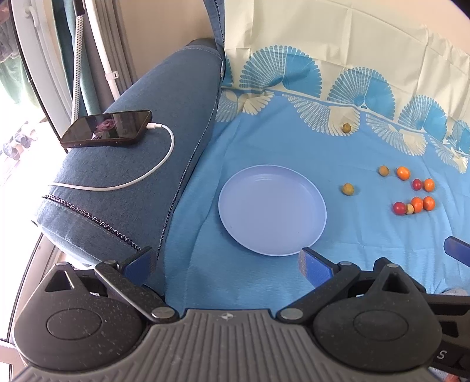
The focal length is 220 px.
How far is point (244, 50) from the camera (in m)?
0.53
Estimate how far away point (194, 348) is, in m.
0.05
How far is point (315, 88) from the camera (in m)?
0.57
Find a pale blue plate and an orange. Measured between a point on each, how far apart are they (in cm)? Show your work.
Pale blue plate: at (271, 208), depth ≈ 38.9 cm
Orange: at (416, 203), depth ≈ 36.3 cm
Gap across the image ≈ 35.3 cm
Depth gap = 38.9 − 36.3 = 2.6 cm
Total distance = √(gap across the image² + depth gap²) = √(35.3² + 2.6²) = 35.4 cm
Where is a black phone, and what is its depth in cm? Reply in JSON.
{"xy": [123, 127], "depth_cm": 28.0}
